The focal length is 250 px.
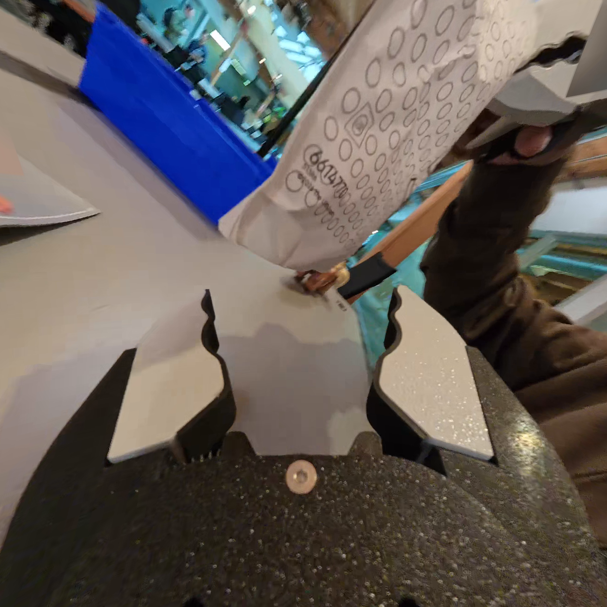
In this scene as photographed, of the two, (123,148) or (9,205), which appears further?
(123,148)

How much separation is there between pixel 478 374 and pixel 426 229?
1847 millimetres

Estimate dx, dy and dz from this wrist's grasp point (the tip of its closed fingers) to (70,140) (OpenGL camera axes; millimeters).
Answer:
(-239, 159, -118)

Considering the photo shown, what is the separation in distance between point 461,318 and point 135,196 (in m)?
0.450

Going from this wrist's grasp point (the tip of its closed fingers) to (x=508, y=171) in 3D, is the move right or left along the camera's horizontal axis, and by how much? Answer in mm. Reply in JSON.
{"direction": "right", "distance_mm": 198}

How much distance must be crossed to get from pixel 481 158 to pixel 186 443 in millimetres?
277

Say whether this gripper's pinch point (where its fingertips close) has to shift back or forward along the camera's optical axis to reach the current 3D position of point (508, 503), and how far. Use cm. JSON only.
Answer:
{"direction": "back", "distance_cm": 9.5}

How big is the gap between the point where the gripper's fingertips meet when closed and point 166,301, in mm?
128

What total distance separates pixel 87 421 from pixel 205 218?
0.370m

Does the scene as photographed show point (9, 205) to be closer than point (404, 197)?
No

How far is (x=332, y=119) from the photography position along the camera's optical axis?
0.076m

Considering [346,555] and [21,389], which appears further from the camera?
[21,389]

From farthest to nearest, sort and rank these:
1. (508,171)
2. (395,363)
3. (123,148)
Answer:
(123,148) → (508,171) → (395,363)

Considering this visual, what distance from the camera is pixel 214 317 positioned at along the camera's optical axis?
11.4 cm

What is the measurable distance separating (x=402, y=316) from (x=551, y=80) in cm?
15.3

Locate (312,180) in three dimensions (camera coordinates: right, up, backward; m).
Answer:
(0.003, 0.041, -0.085)

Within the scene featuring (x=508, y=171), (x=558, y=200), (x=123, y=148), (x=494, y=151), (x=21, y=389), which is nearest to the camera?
(x=21, y=389)

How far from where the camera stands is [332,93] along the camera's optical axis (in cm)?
7.3

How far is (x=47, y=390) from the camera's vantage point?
0.375 ft

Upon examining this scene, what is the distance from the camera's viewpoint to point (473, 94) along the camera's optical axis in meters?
0.097

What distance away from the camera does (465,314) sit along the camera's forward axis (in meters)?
0.370

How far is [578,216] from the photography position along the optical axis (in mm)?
2473

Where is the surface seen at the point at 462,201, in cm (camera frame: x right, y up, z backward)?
(18.3, 11.8, -29.3)

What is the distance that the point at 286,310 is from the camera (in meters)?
0.375

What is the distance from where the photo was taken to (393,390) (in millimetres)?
72

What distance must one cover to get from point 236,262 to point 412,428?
1.084 ft

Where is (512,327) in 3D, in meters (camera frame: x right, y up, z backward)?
(0.295, -0.033, -0.360)
